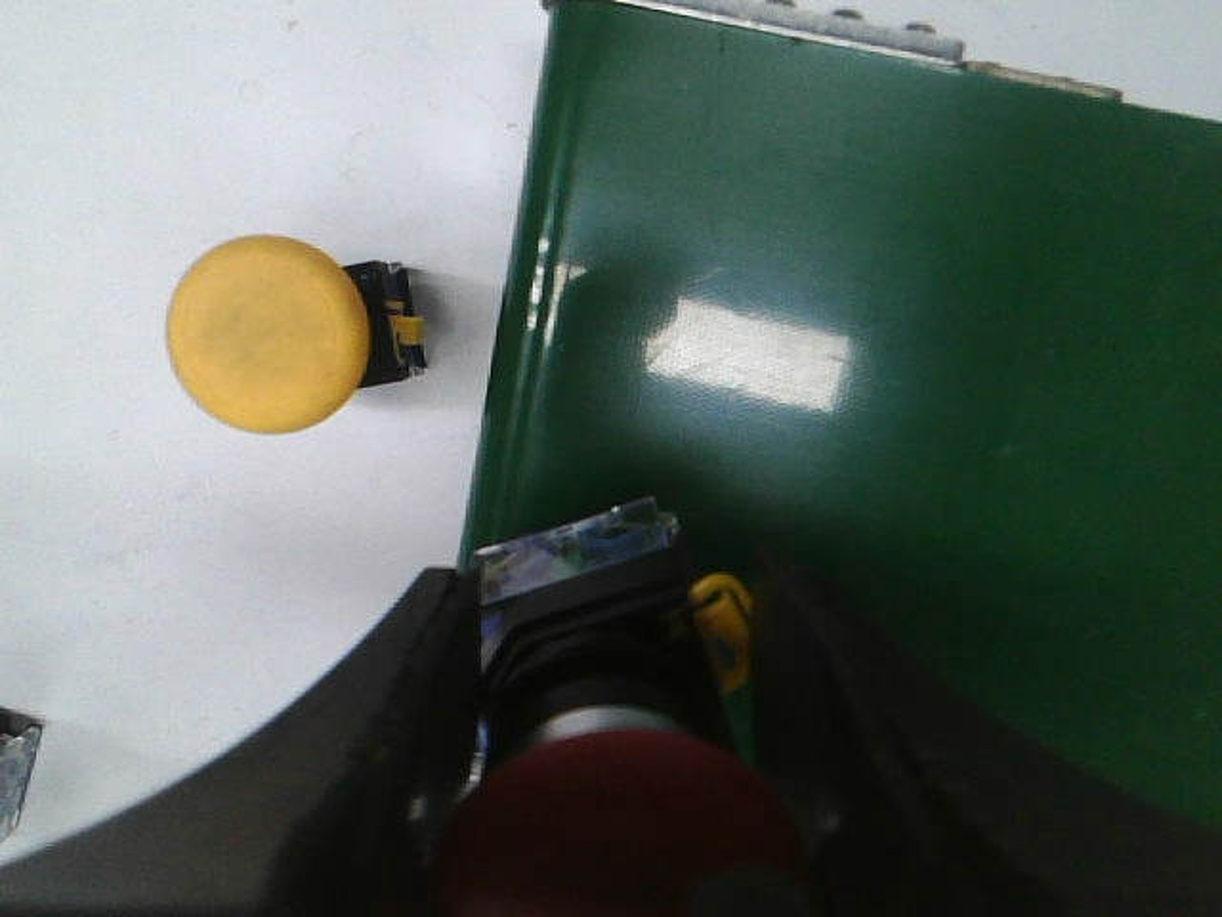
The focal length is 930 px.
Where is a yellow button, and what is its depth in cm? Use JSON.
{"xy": [270, 323], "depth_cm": 18.1}
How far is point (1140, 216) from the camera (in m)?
0.18
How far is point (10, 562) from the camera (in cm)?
26.1
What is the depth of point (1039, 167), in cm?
18.4
